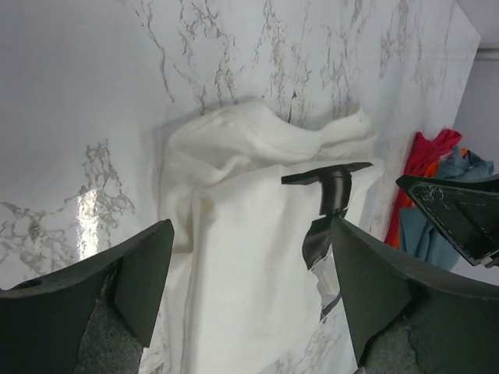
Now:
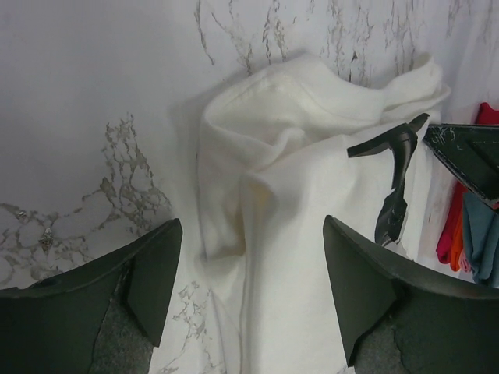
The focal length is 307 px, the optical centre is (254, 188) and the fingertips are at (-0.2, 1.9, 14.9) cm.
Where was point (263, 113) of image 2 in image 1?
[216, 142]
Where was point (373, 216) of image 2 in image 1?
[301, 235]
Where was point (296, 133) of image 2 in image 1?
[242, 160]
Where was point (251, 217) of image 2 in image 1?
[198, 223]
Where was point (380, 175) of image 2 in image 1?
[308, 202]
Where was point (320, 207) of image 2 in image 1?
[257, 222]
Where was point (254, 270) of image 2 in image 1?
[198, 267]
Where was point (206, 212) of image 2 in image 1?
[164, 216]
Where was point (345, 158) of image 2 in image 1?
[279, 184]
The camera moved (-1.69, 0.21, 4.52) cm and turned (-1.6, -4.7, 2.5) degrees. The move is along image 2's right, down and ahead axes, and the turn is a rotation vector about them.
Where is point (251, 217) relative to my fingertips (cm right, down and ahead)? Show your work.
In image 1: (198, 223)
Lens distortion: small
Without the rotation = (198, 223) rotated by (1.6, 4.7, -2.5) degrees = (225, 216)
Disparity in x = 225 - 251 = -26 px
Pixels from centre = 225 - 254 = -29 px
Depth = (focal length × move right - pixels from centre × move ahead) / disparity = (307 × (-1.69) - (-29) × 4.52) / (-26) = (-518.83 - (-131.08)) / (-26) = -387.75 / (-26) = 14.9 cm
Right of the camera = (x - centre x) × depth / focal length = (251 - 254) × 14.9 / 307 = -0.1 cm
Down from the camera = (y - centre y) × depth / focal length = (217 - 188) × 14.9 / 307 = 1.4 cm
From the fingertips = (right, down, depth) - fingertips = (-0.1, 1.4, 14.9) - (-0.2, 1.9, 14.9) = (0.1, -0.5, 0.0) cm
Would closing now pinch that exact spot? yes
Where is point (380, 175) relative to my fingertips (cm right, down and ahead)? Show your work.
In image 1: (308, 202)
Lens distortion: small
Without the rotation = (308, 202) rotated by (1.6, 4.7, -2.5) degrees = (335, 191)
Disparity in x = 335 - 380 = -45 px
Pixels from centre = 335 - 254 = 81 px
Depth = (focal length × move right - pixels from centre × move ahead) / disparity = (307 × (-1.69) - 81 × 4.52) / (-45) = (-518.83 - 366.12) / (-45) = -884.95 / (-45) = 19.7 cm
Right of the camera = (x - centre x) × depth / focal length = (380 - 254) × 19.7 / 307 = 8.1 cm
Down from the camera = (y - centre y) × depth / focal length = (175 - 188) × 19.7 / 307 = -0.8 cm
From the fingertips = (right, down, depth) - fingertips = (8.1, -0.8, 19.7) - (-0.2, 1.9, 14.9) = (8.3, -2.7, 4.8) cm
Would closing now pinch that exact spot? no
